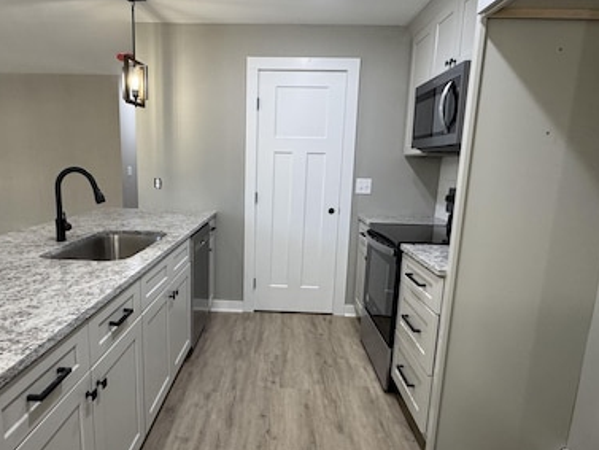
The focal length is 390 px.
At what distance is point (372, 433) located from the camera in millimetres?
2119

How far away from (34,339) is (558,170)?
1995 mm

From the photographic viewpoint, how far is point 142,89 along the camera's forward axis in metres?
2.80

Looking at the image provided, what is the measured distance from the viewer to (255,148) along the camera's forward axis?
3.47 m

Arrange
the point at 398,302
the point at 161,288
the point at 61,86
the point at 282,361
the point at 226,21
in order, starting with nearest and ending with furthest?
the point at 161,288
the point at 398,302
the point at 282,361
the point at 226,21
the point at 61,86

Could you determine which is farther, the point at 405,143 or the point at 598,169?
the point at 405,143

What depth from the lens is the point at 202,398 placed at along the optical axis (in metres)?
2.28

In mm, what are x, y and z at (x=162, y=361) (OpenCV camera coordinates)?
(-756, 748, 2050)

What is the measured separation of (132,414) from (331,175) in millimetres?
2491

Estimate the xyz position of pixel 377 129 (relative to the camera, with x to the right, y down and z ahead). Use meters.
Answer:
(0.64, -0.81, 3.51)

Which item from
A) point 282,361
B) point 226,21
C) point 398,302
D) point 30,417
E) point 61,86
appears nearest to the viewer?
point 30,417

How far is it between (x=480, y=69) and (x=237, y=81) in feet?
7.30

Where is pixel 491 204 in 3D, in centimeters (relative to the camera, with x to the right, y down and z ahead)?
(80, -8, 176)

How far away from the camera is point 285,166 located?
3513mm

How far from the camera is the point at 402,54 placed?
346cm

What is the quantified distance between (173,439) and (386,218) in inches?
89.9

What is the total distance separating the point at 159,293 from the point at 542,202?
180 cm

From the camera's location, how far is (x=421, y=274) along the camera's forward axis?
206 cm

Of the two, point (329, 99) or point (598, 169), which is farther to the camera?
point (329, 99)

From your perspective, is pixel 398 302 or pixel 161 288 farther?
pixel 398 302

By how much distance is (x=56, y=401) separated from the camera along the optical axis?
1008mm

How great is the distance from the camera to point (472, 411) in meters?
1.90

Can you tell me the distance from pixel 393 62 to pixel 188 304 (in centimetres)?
259
